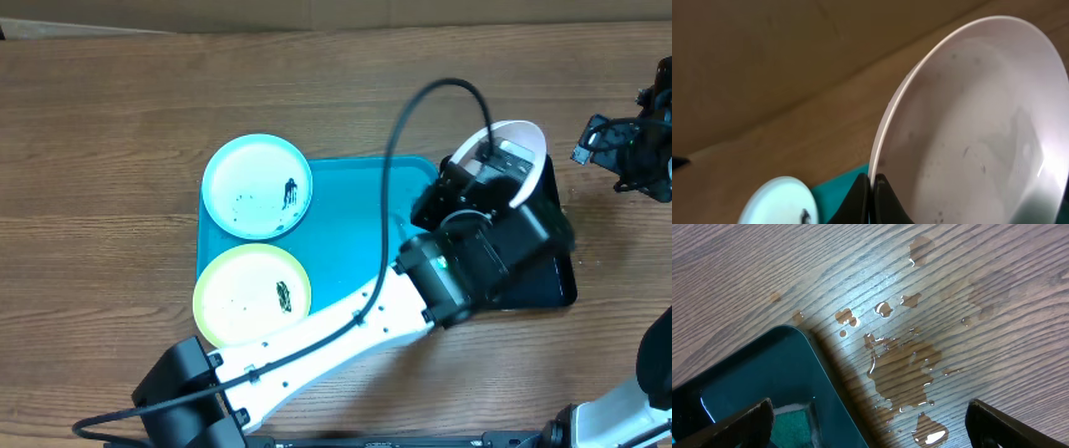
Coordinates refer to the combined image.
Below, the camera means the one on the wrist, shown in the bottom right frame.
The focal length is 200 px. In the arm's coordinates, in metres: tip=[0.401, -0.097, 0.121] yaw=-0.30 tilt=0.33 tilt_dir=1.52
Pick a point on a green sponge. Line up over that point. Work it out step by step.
Green sponge: pixel (790, 426)
Spot straight below the gripper: (879, 354)
Error right in the image ≈ -0.089 m
Error up in the image ≈ -0.071 m
Image right, in the arm's axes = (cos(yaw), sin(yaw)) = (cos(-0.30), sin(-0.30)) = (0.955, -0.296)
Image up, in the arm's axes = (-sin(yaw), cos(yaw)) = (0.296, 0.955)
Move = error right * image right + error up * image up = -0.089 * (0.955, -0.296) + (-0.071) * (0.296, 0.955) = (-0.106, -0.041) m
Target = tip + move = (0.401, -0.097) + (-0.106, -0.041) = (0.295, -0.138) m
Distance to move = sqrt((-0.106)^2 + (-0.041)^2) = 0.114 m
Already lined up (within 0.02 m)? 0.114 >= 0.02, so no
